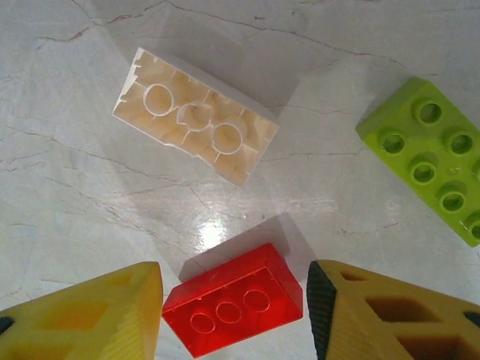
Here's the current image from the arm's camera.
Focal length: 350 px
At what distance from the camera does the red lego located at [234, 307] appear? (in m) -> 0.165
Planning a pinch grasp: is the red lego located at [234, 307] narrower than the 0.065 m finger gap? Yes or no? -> yes
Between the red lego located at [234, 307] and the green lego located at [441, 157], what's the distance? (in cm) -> 11.2
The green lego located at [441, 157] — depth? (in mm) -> 128
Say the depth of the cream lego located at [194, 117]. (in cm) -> 14.6
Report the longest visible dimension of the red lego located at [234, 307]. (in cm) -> 6.7
